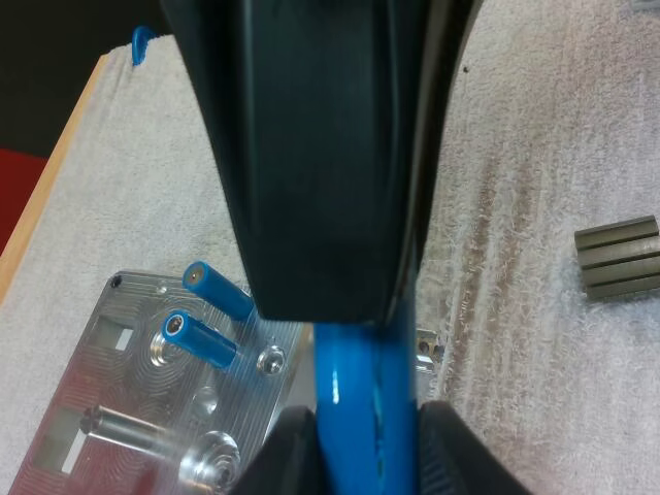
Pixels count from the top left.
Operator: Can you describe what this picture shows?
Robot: A black gripper is in front of a work surface covered in pale cloth, with a metal plate holding small blue cylinders on the left and a grooved metal piece on the right.
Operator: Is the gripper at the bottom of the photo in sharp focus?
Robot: No, it's blurry.
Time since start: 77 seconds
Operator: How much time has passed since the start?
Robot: 77 seconds have passed since the start.
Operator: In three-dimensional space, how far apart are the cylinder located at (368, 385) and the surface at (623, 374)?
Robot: 11.0 inches.
